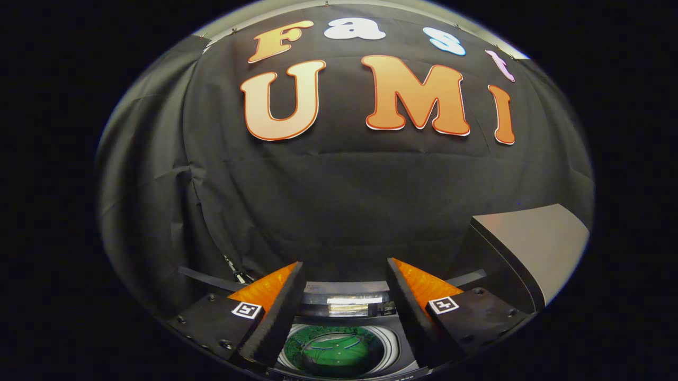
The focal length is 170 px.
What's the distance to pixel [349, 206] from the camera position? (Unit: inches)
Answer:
Around 22.7 in
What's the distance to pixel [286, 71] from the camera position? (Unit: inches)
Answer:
Around 15.3 in
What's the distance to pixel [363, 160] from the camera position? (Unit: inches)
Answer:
Around 20.1 in
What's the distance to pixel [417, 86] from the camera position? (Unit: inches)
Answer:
Around 15.1 in
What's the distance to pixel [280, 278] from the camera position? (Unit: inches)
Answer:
Around 4.4 in
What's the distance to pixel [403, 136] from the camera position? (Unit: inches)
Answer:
Around 18.4 in
